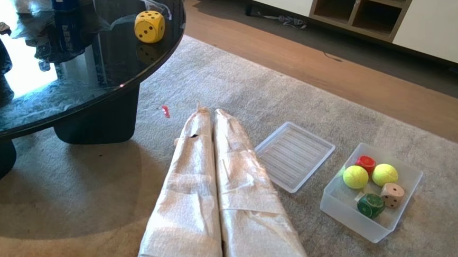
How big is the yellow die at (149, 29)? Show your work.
Actual size ≈ 6.4 cm
Edge pixels: (149, 10), (149, 43)
Size in the image = 43 − 10 = 33 px
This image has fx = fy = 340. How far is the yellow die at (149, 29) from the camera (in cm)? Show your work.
Distance = focal length × actual size ÷ size in the image = 340 × 6.4 ÷ 33 = 65.9 cm
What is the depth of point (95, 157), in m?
1.08
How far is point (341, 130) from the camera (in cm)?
119.4
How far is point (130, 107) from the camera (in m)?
1.03
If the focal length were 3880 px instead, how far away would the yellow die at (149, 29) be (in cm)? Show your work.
Distance = focal length × actual size ÷ size in the image = 3880 × 6.4 ÷ 33 = 752.5 cm
